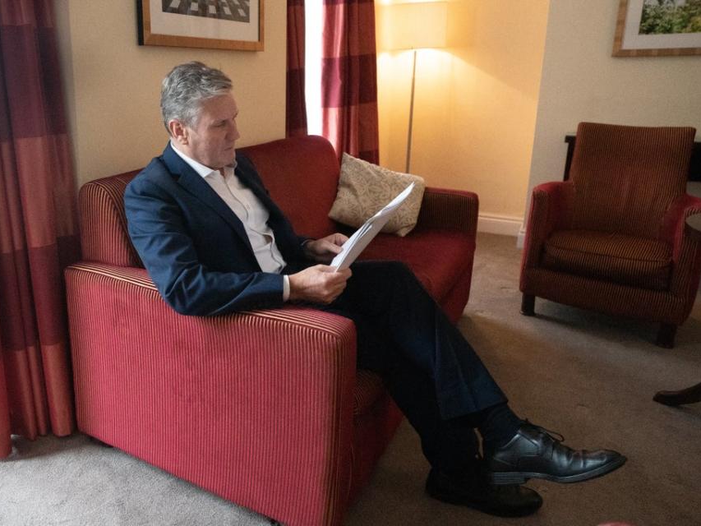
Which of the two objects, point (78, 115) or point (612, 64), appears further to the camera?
point (612, 64)

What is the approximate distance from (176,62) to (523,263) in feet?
5.71

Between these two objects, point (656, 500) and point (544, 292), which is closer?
point (656, 500)

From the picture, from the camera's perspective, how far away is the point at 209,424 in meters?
1.46

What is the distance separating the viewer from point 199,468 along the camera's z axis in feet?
5.04

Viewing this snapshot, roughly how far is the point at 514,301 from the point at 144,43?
6.91 ft

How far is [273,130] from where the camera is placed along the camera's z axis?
2.66 metres

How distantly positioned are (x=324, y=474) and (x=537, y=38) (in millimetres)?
3494

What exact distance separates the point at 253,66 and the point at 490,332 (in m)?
1.53

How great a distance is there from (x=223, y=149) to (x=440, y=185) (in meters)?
3.15

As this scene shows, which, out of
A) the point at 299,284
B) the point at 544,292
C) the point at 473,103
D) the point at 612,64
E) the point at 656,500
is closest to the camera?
the point at 299,284

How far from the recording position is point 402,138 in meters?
4.52

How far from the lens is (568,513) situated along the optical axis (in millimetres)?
1574

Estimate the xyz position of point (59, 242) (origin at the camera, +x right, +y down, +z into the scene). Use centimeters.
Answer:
(-84, -6, 171)

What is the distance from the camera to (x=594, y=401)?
2125 mm

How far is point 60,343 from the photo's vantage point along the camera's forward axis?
1.72m

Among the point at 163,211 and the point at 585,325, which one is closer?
the point at 163,211

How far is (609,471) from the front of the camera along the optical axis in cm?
141

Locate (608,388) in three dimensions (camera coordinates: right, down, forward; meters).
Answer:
(0.96, 0.47, 2.22)

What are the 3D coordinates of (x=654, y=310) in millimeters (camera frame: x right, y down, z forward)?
(1283, 199, 2516)

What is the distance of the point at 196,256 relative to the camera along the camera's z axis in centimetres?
139

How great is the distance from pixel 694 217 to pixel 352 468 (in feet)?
4.81

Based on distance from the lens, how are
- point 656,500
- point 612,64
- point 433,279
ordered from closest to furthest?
point 656,500 → point 433,279 → point 612,64
